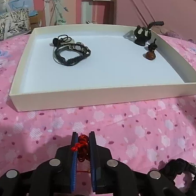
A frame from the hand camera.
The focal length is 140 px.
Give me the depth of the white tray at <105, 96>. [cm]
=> The white tray at <105, 96> sits about 17.6 centimetres away.
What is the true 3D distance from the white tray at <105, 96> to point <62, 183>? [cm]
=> About 12.9 centimetres apart.
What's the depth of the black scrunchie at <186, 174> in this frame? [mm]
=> Around 126 millimetres.
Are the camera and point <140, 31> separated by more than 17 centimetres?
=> yes
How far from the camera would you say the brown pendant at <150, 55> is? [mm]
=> About 291 millimetres from the camera.
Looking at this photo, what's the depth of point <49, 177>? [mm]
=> I'd estimate 58 millimetres.
